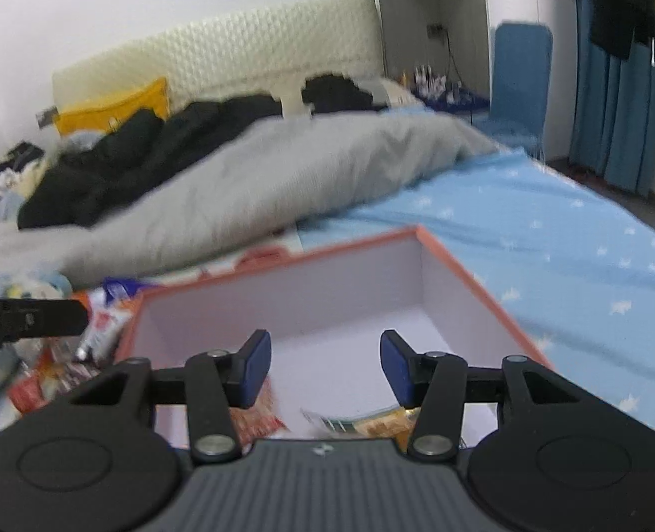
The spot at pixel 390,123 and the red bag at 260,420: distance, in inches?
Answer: 25.2 in
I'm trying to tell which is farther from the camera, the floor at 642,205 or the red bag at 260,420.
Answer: the floor
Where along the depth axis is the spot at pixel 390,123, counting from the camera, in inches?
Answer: 28.9 in
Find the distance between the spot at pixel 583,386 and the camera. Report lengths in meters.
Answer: 0.312 m
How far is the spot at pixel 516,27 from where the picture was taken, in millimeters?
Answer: 1257 mm
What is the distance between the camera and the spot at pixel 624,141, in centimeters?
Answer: 151.1 cm
